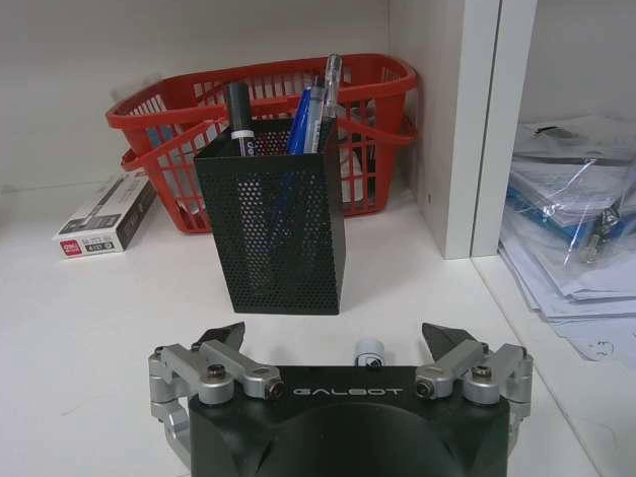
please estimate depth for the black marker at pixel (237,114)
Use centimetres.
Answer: Looks like 25.6 centimetres.
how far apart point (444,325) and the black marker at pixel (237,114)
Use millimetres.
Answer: 185 millimetres
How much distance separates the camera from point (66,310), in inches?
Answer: Looks like 11.4 inches.
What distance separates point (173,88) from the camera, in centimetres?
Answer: Roughly 42.2 centimetres.
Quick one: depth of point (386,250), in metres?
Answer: Maybe 0.315 metres.
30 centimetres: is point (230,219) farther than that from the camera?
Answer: No
